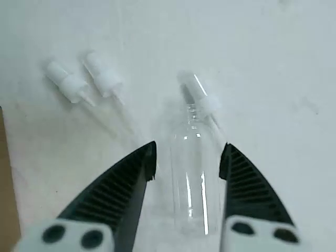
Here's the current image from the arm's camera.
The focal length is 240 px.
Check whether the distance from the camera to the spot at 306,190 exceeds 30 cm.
No

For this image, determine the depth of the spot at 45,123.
23.6 cm

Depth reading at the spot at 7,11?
24.7 cm

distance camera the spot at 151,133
24.2 cm

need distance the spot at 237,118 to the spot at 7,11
26.5 cm

